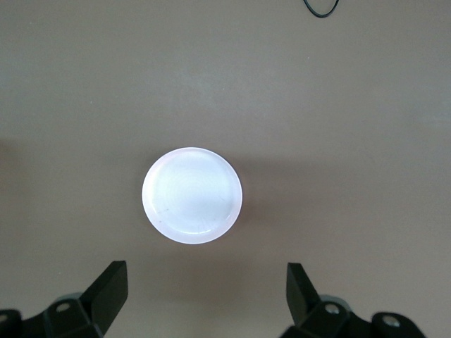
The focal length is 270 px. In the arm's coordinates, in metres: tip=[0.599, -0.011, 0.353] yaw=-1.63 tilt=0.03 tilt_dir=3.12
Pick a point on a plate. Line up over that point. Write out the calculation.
Plate: pixel (192, 186)
Going straight down, the gripper lands at: (219, 174)
Offset right in the picture ≈ -0.052 m
Offset up in the picture ≈ -0.024 m
Picture right, in the arm's axes = (cos(yaw), sin(yaw)) = (cos(-1.63), sin(-1.63)) = (-0.059, -0.998)
Picture up, in the arm's axes = (-sin(yaw), cos(yaw)) = (0.998, -0.059)
Move = offset right * picture right + offset up * picture up = -0.052 * (-0.059, -0.998) + (-0.024) * (0.998, -0.059) = (-0.021, 0.053) m
New position = tip + move = (0.599, -0.011) + (-0.021, 0.053) = (0.578, 0.042) m
Length of the move = sqrt((-0.021)^2 + 0.053^2) = 0.057 m
Lined up already (within 0.02 m)? 0.057 >= 0.02, so no
